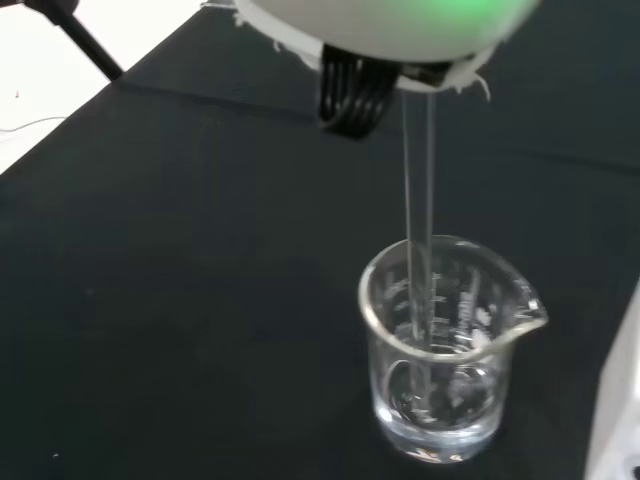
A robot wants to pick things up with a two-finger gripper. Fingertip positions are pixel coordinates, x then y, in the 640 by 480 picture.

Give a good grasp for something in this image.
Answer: [[347, 323], [556, 344]]

